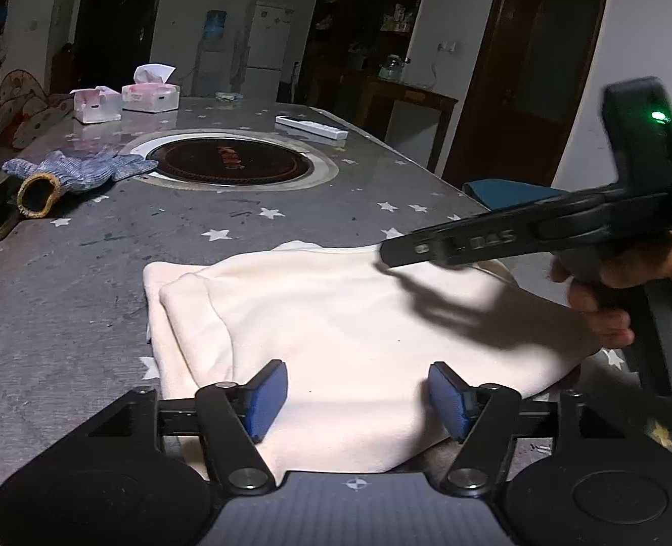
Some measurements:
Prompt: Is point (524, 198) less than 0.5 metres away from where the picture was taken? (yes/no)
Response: no

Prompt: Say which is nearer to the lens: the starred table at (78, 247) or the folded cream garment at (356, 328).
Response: the folded cream garment

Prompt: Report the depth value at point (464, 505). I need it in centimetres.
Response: 5.1 centimetres

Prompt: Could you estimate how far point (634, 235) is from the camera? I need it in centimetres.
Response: 14.9 centimetres

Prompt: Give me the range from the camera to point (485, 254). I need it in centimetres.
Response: 18.0 centimetres

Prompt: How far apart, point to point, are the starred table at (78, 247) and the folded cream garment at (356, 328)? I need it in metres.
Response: 0.222 metres

